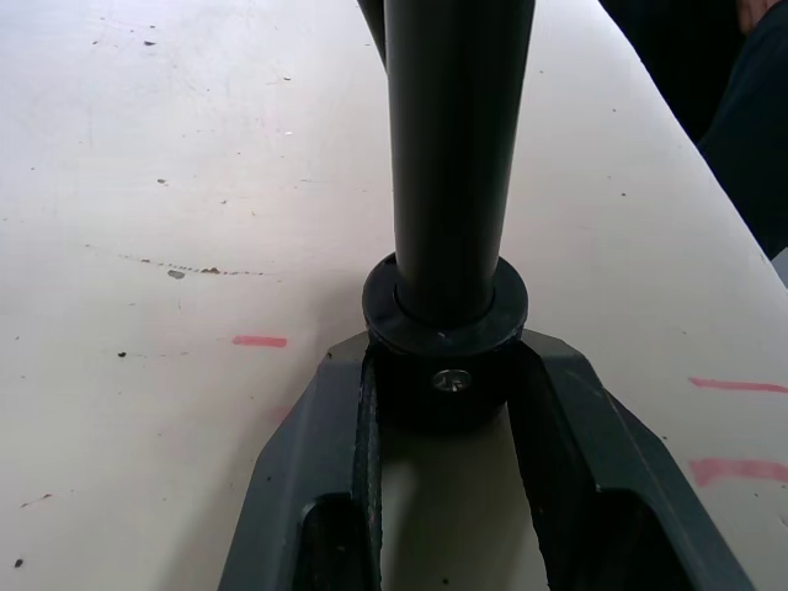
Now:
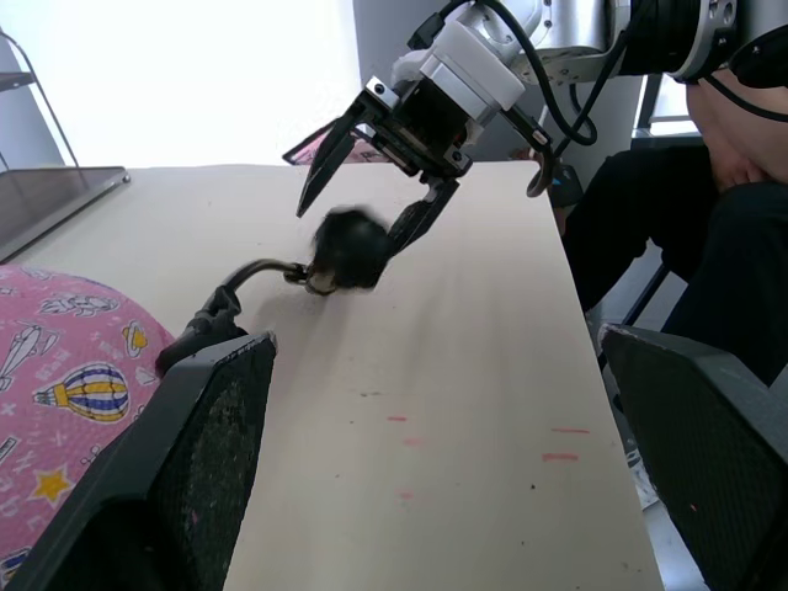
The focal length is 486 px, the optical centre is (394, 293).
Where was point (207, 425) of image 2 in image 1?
on the gripper
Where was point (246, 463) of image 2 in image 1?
on the gripper
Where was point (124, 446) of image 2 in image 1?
on the gripper
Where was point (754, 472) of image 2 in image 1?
on the gripper
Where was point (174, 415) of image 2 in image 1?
on the gripper
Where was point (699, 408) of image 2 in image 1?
on the gripper
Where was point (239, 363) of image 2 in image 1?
on the gripper
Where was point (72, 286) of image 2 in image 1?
out of view
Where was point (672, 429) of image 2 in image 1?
on the gripper
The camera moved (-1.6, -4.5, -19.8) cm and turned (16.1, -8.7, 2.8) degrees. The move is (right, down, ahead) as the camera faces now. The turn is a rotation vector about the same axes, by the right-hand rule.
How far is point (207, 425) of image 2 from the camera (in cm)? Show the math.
Match in image 1: it moves with the camera, so can't triangulate
Depth ≈ 6.8 cm
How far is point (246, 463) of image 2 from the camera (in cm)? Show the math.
Match in image 1: it moves with the camera, so can't triangulate
Depth ≈ 8.3 cm
